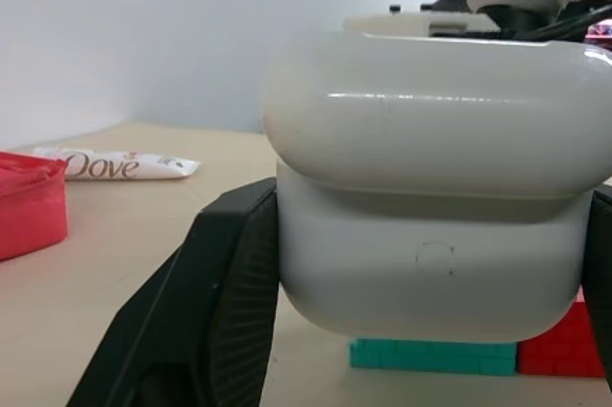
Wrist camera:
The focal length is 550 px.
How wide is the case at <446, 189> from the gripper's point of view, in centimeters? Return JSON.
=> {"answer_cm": 5.0}
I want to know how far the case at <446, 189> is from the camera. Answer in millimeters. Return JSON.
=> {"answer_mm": 78}
